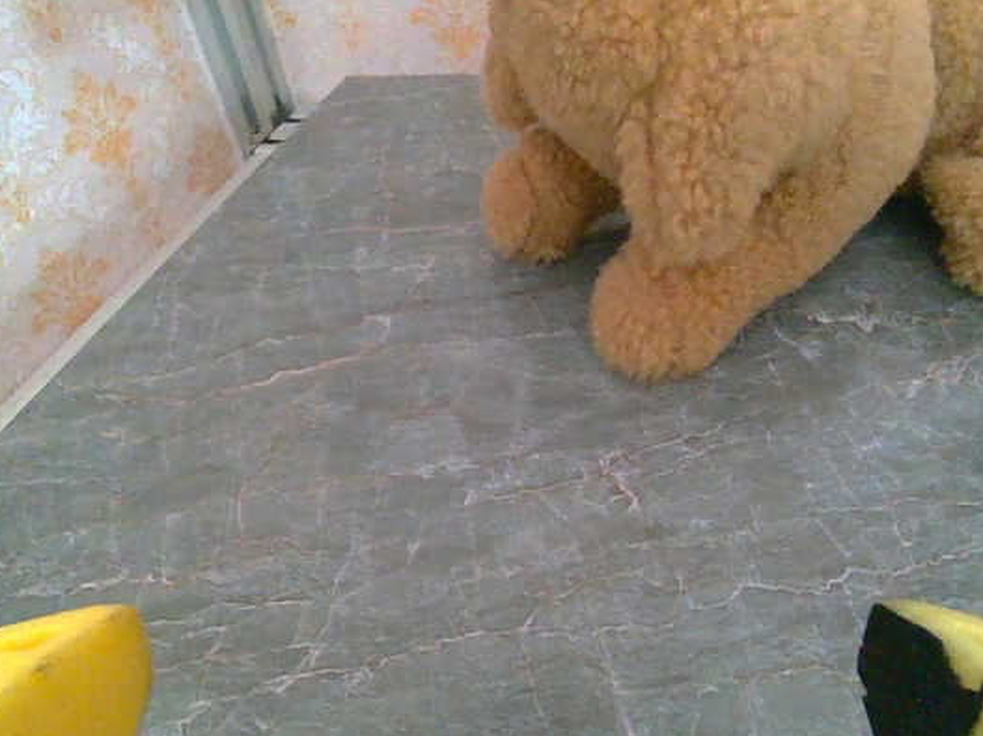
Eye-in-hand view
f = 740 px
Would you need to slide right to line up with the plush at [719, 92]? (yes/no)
yes
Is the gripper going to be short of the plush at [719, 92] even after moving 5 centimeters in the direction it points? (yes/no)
yes
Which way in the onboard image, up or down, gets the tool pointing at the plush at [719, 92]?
up
